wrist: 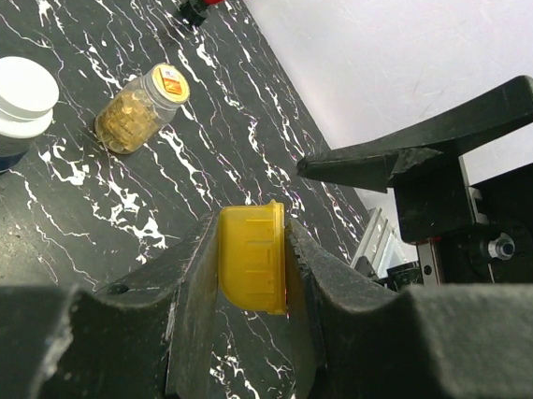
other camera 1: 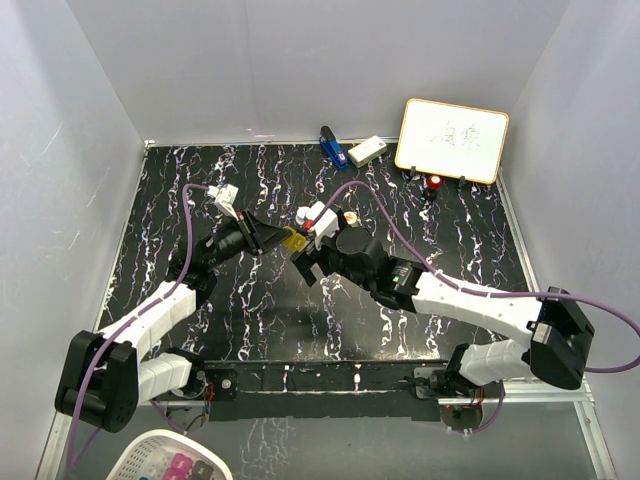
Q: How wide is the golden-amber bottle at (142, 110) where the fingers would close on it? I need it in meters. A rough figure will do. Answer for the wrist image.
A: ~0.05 m
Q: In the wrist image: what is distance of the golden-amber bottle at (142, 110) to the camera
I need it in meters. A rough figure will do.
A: ~0.32 m
